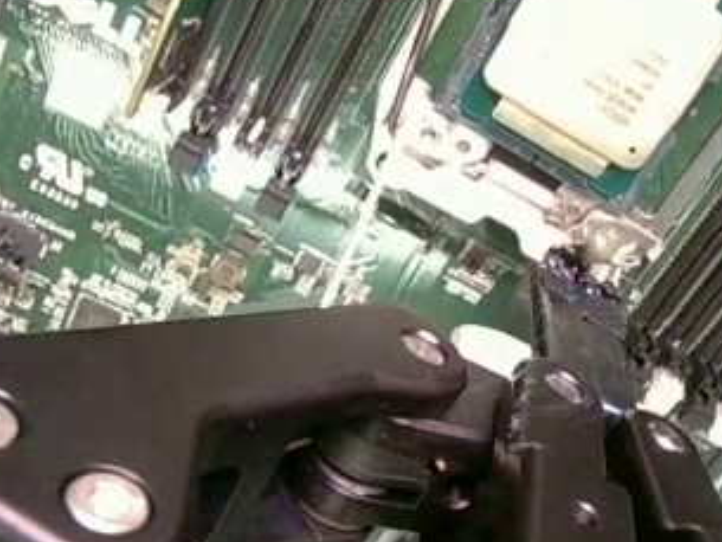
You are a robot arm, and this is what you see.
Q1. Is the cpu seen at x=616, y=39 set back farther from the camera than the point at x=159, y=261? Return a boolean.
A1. false

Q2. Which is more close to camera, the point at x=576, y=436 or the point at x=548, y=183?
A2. the point at x=576, y=436

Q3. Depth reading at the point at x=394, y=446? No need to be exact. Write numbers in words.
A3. one hundred nine millimetres

